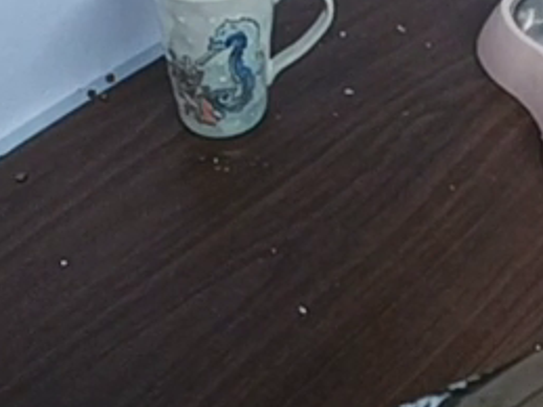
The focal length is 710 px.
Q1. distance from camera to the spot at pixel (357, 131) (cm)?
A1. Around 57.9 cm.

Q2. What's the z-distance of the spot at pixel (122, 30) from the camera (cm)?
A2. It's 64.3 cm away.

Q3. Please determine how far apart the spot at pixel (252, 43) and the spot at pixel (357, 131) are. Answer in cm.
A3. 12.3 cm

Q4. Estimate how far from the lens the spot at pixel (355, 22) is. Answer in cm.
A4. It's roughly 68.3 cm from the lens.

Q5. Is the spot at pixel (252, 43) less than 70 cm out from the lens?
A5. yep

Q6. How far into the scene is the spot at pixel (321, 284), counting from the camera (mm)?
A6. Approximately 481 mm.

